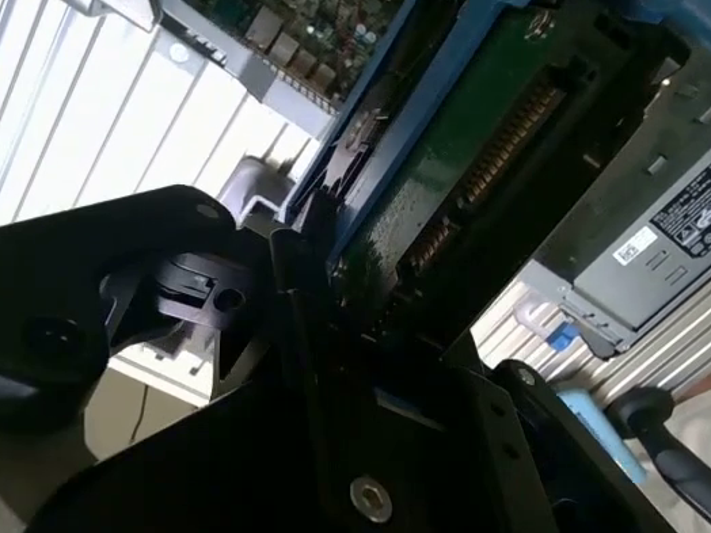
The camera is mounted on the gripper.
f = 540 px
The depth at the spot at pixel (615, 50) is 85 millimeters.
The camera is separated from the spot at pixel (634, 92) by 88 millimeters.
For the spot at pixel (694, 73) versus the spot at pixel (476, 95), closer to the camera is the spot at pixel (476, 95).
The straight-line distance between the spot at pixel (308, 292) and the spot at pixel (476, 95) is 50 millimeters.
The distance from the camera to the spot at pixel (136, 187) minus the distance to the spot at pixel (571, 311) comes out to 116 millimeters.
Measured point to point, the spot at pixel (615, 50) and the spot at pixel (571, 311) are 296 millimeters apart.
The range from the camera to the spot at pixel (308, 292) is 107 millimeters.
